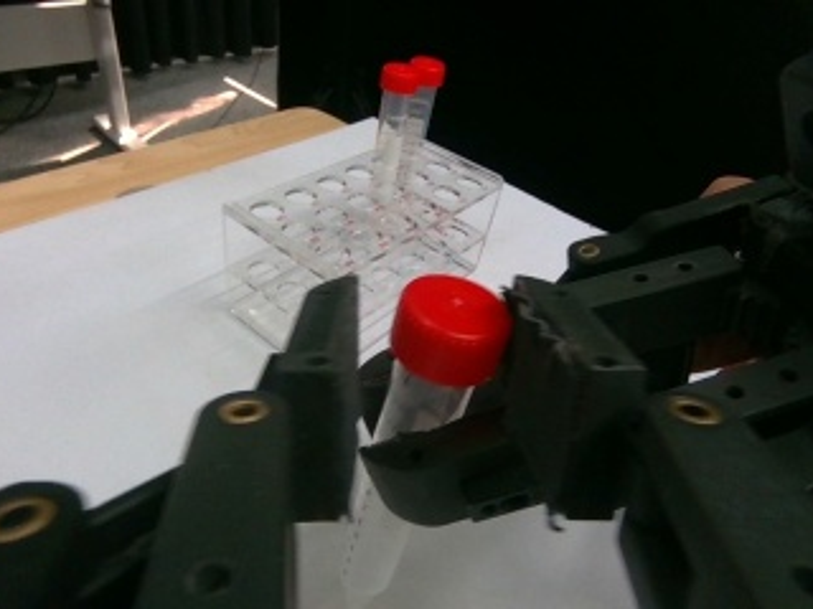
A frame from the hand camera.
Give the 3D distance separating the red-capped test tube seen at (397, 72) and the red cap seen at (453, 320). I need it in inches. Round it. Answer in JSON. -> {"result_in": 10}
Let me know whether the red cap seen at (453, 320) exceeds 2in in width. Answer in JSON. -> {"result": false}
Which is nearer to us in this shot, the red cap seen at (453, 320) or the red-capped test tube seen at (397, 72)? Answer in JSON. -> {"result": "red cap"}
